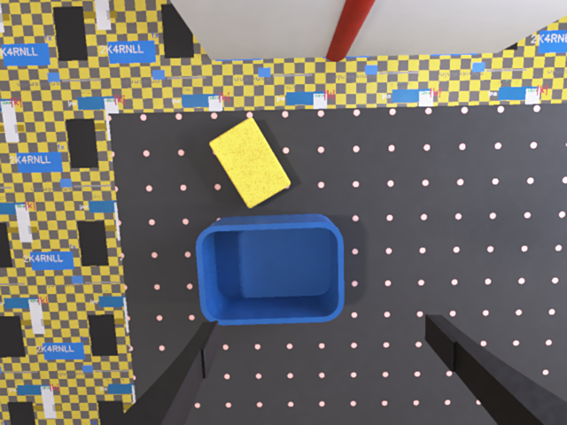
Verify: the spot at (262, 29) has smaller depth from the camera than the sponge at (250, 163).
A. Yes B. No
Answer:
B
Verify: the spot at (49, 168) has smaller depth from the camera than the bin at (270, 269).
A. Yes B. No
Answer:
B
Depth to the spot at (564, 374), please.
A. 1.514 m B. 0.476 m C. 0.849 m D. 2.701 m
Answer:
B
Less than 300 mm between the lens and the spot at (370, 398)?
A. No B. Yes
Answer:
A
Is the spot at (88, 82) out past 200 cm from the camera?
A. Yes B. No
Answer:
B
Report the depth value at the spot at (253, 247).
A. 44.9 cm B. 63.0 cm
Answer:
A
